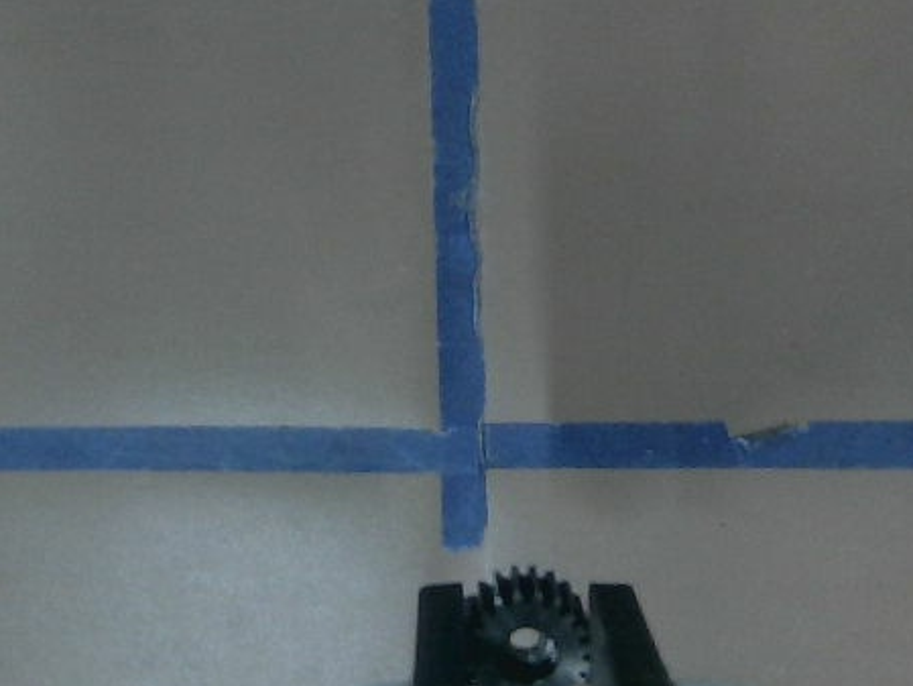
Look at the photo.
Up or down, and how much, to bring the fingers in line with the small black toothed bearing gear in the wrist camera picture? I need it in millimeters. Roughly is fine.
3 mm up
